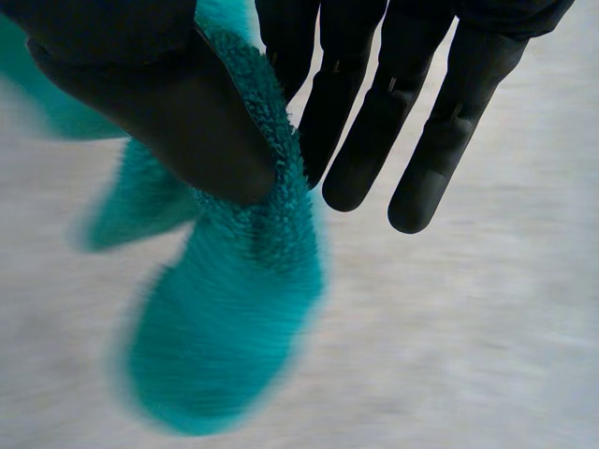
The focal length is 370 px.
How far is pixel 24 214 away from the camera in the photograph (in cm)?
49.6

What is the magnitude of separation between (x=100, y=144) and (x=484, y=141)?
0.669 meters

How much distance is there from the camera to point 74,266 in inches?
20.06

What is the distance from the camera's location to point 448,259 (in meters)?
0.673

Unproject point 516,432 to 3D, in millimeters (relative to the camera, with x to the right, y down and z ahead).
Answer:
(418, 402, 695)

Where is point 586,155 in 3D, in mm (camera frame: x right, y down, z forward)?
(615, -140, 774)

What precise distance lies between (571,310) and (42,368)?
3.078 feet

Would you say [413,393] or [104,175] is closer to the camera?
[104,175]

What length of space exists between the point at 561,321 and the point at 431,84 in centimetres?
53.9

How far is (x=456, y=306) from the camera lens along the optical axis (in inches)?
26.48

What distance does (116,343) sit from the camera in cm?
52.0

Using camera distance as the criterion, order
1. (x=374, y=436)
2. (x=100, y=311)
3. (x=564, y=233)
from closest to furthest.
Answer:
(x=100, y=311)
(x=374, y=436)
(x=564, y=233)

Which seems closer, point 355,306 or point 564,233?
point 355,306

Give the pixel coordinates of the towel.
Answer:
[226,319]

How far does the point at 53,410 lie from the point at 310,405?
36.6cm

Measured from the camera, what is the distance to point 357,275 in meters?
0.623

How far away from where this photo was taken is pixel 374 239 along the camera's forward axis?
2.082 feet

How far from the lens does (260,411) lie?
56.9 cm
